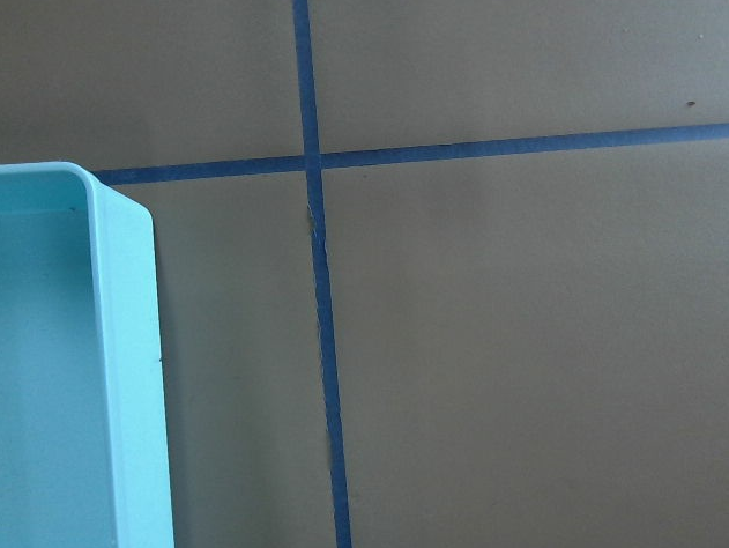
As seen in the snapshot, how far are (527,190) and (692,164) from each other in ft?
0.383

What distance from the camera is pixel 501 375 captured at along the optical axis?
0.366m

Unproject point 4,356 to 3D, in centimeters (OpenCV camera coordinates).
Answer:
(-23.5, 5.4, 34.8)

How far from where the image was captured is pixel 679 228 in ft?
1.206

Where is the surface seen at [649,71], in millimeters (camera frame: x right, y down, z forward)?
(195, -139, 364)

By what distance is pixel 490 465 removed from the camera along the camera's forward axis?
0.367 metres

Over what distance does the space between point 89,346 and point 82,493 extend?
97 millimetres

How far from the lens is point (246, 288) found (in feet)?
1.170

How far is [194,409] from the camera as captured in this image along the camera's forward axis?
0.358 m

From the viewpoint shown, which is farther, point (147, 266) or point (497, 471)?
point (497, 471)

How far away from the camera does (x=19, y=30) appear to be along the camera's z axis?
0.345m

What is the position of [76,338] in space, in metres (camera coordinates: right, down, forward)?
(-0.188, 0.042, 0.349)

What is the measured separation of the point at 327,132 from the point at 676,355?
0.934ft

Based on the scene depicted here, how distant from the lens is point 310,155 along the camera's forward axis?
356mm

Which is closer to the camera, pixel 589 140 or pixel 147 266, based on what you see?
pixel 147 266

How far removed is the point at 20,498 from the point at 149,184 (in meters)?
0.223

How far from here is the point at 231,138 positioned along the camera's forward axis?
1.159 feet

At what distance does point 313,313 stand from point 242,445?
10.1 centimetres

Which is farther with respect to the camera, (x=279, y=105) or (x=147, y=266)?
(x=279, y=105)

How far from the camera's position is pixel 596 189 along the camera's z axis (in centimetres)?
36.4

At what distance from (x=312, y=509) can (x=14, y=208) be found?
27.4 cm
